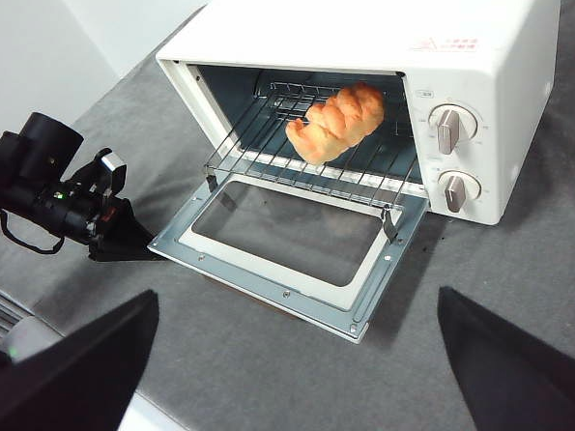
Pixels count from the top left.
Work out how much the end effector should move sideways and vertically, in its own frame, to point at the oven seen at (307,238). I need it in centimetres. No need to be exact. 1 cm to the right / 16 cm down
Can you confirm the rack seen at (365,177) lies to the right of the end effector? yes
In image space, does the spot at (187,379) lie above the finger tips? no
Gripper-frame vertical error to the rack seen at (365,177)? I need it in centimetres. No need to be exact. 8 cm down
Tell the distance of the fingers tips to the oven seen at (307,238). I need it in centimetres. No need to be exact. about 39 cm
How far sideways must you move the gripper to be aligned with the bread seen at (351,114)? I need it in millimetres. 54 mm to the right
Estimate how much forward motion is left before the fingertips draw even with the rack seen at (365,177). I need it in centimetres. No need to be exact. about 35 cm
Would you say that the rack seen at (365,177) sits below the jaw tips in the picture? no
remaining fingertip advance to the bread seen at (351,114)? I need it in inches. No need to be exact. about 13 in
